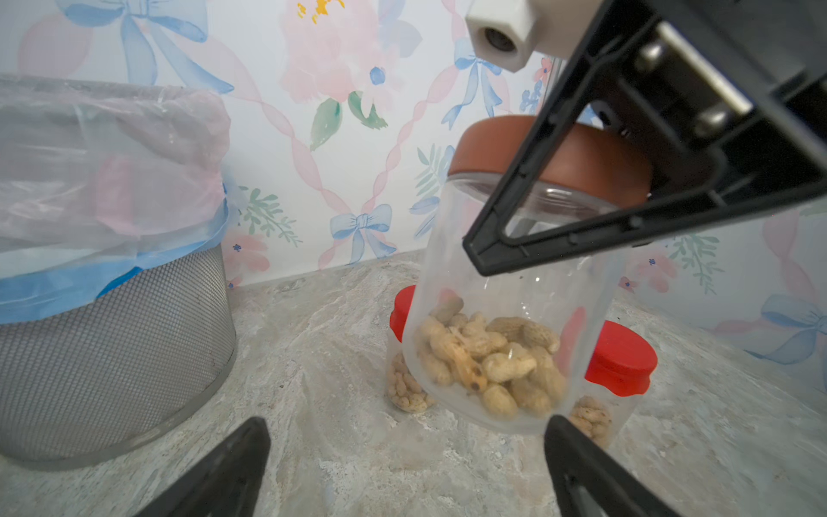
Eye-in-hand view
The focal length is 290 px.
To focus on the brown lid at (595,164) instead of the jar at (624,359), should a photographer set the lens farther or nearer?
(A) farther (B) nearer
B
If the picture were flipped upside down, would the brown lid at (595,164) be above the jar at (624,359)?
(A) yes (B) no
B
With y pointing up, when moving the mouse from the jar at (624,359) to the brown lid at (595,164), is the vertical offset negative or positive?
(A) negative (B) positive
B
